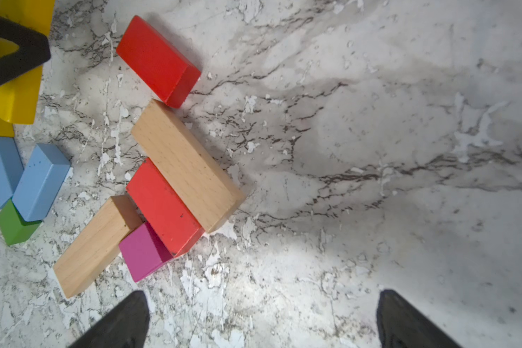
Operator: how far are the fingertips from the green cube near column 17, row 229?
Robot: 0.249 m
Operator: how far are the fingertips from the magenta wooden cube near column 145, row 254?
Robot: 0.103 m
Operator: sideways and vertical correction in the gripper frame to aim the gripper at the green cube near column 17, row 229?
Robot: 0.219 m to the left, 0.052 m down
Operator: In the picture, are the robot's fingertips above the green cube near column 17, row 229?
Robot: no
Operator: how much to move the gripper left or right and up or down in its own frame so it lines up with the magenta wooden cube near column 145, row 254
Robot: 0.077 m to the left, 0.033 m down
